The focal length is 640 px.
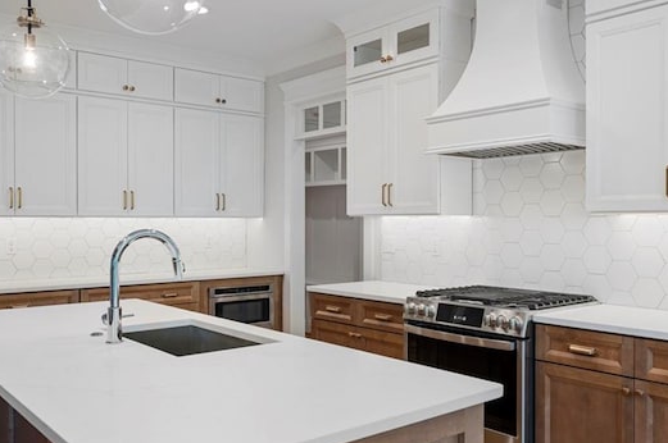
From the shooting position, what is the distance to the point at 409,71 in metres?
4.04

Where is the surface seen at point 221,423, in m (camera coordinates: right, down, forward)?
(-0.24, 0.43, 1.35)

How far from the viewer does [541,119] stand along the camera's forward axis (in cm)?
311

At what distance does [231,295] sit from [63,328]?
273 centimetres

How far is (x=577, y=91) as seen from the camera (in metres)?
3.30

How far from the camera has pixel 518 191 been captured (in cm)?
378

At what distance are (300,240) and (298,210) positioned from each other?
0.26 meters

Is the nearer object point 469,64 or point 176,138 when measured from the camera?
point 469,64

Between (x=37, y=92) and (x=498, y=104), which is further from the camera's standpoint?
(x=498, y=104)

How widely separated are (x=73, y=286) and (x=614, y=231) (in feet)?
11.4

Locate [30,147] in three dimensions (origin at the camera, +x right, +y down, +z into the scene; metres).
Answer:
(-2.19, -0.53, 4.64)

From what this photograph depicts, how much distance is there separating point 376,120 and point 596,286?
69.3 inches

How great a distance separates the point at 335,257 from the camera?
5.73 m

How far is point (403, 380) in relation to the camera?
1705mm

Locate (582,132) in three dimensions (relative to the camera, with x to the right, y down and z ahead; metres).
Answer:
(1.27, -0.46, 3.25)

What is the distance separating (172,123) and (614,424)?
13.3ft

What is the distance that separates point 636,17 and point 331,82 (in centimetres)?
260

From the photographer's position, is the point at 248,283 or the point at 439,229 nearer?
the point at 439,229

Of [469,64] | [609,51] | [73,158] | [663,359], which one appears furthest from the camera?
[73,158]

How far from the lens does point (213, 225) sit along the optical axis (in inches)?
232

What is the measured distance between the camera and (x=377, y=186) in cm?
427

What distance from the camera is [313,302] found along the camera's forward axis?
439 cm

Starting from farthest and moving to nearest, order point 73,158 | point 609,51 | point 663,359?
point 73,158 > point 609,51 > point 663,359
